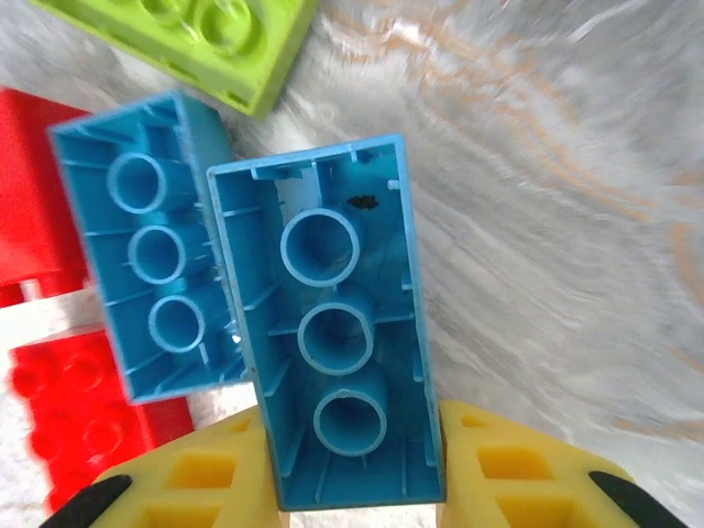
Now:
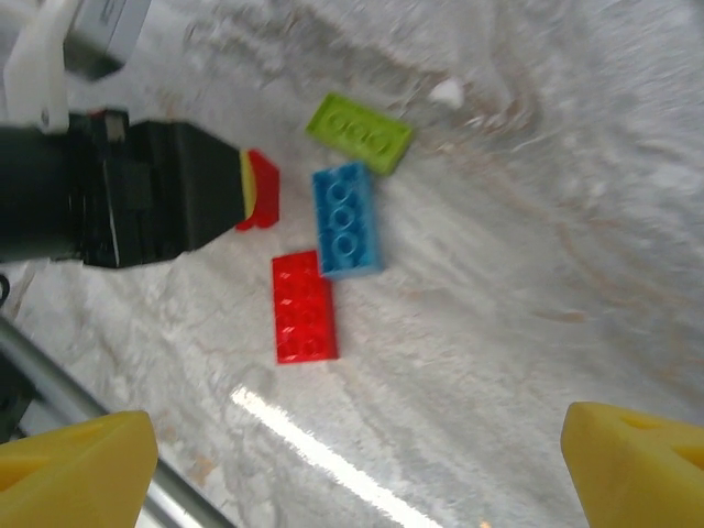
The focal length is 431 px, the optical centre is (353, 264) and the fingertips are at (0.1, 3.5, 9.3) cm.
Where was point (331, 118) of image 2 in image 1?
out of view
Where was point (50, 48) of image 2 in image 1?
out of view
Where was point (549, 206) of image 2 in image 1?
[654, 182]
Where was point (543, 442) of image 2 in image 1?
out of view
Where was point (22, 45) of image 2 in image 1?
out of view
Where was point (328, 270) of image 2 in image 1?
[148, 388]
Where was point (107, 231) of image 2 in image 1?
out of view
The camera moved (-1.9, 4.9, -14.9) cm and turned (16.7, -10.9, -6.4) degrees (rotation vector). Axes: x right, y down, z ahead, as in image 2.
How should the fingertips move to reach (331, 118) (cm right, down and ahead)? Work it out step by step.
Match in image 1: out of view, so can't triangulate
Estimated depth: about 27.2 cm
Right of the camera = (x - centre x) * depth / focal length = (331 - 353) * 27.2 / 431 = -1.4 cm
Down from the camera = (y - centre y) * depth / focal length = (118 - 264) * 27.2 / 431 = -9.2 cm
Offset = (right, down, depth) - fingertips = (-1.4, -9.2, 27.2) - (0.1, 3.5, 9.3) = (-1.5, -12.7, 17.9) cm
Would closing now pinch that exact spot? no
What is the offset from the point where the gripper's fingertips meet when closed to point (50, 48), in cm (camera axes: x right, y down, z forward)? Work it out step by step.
Match in image 1: out of view, so can't triangulate
Estimated depth: about 16.7 cm
Right of the camera: about -11.9 cm
Down from the camera: about -8.5 cm
Offset = (right, down, depth) - fingertips = (-11.9, -8.5, 16.7) - (0.1, 3.5, 9.3) = (-12.0, -12.0, 7.4) cm
Would closing now pinch that exact spot? no
